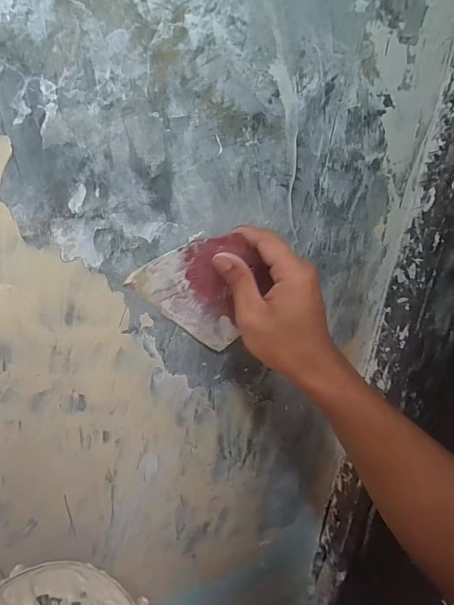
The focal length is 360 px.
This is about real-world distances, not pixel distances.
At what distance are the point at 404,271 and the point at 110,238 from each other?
33.1cm

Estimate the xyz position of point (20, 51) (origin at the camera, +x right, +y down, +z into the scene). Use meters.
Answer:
(-0.133, -0.162, 0.221)

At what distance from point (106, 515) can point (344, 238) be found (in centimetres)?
40.1

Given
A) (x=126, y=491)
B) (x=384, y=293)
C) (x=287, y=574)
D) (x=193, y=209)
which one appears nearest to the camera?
(x=193, y=209)

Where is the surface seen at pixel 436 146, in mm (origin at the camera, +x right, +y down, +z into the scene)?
(215, -161, 376)

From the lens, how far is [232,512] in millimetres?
502

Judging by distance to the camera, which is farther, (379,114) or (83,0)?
(379,114)

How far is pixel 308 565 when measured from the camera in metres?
0.635

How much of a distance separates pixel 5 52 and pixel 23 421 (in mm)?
290

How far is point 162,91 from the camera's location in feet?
0.871

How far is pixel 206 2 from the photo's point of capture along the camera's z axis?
0.831 feet

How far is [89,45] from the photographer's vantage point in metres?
0.235

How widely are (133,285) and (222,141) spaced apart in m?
0.145

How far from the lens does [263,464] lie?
49.1 cm

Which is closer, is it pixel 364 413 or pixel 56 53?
pixel 56 53

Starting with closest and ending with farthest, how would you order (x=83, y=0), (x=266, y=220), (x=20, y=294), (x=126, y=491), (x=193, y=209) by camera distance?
1. (x=83, y=0)
2. (x=20, y=294)
3. (x=193, y=209)
4. (x=266, y=220)
5. (x=126, y=491)

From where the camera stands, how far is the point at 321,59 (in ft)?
1.000

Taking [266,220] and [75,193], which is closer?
[75,193]

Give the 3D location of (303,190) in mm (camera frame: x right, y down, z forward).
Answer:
(74, -110, 351)

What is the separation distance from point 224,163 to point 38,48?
155 millimetres

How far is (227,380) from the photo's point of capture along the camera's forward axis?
0.409 metres

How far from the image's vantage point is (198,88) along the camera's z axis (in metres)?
0.275

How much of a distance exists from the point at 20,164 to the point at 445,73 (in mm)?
400
